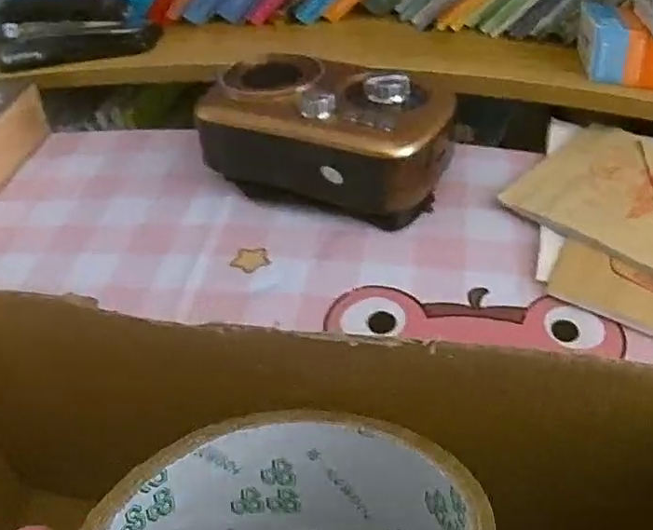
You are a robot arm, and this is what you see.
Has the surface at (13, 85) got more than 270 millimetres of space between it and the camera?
Yes.
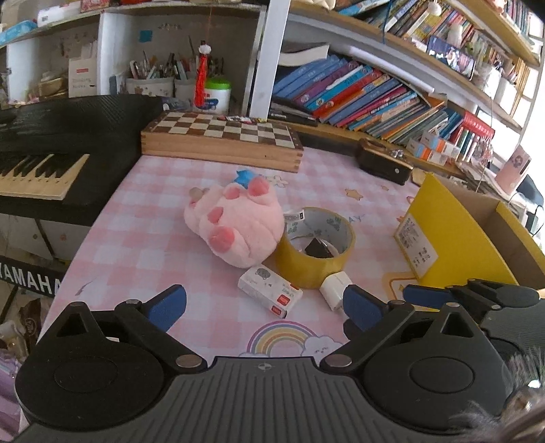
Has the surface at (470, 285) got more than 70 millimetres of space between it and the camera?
Yes.
